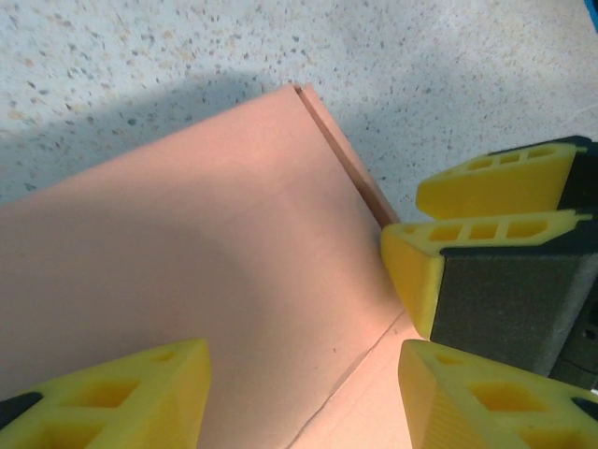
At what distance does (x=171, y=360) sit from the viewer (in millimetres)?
76

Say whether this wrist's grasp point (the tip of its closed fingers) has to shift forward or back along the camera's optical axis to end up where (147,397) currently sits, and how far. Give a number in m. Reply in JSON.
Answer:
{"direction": "back", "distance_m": 0.030}

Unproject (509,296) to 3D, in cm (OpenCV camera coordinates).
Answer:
(5.7, 1.9, 9.7)

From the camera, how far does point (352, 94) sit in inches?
8.74

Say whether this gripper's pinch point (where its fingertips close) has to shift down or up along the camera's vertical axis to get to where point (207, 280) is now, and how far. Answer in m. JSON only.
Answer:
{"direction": "up", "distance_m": 0.017}

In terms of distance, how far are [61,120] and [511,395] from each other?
0.17 m

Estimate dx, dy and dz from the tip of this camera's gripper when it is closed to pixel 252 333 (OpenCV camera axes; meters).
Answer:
(-0.016, 0.000, 0.020)

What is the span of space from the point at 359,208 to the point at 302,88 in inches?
2.12

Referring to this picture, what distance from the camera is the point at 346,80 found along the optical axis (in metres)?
0.22

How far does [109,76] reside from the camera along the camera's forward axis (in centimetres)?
15.3

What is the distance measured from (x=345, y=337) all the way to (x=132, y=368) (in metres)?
0.08

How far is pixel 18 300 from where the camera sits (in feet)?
0.29

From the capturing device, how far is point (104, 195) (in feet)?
0.34

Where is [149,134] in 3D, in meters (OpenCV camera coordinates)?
(-0.064, -0.038, 0.155)

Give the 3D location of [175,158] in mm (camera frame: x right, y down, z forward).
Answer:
(-39, -21, 115)

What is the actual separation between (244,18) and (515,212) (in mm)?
167

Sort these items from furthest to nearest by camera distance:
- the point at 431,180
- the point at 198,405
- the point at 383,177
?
1. the point at 383,177
2. the point at 431,180
3. the point at 198,405

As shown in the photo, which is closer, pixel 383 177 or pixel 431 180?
pixel 431 180

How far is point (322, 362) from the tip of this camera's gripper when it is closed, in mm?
33

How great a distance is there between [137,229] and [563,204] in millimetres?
157

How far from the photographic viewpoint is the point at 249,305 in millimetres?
114

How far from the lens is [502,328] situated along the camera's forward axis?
10.2 centimetres

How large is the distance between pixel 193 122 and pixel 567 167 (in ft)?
0.51

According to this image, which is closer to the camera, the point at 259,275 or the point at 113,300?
the point at 113,300

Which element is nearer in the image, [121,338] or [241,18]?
[121,338]

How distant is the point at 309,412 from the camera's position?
11.6 centimetres

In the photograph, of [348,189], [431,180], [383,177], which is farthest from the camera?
[383,177]
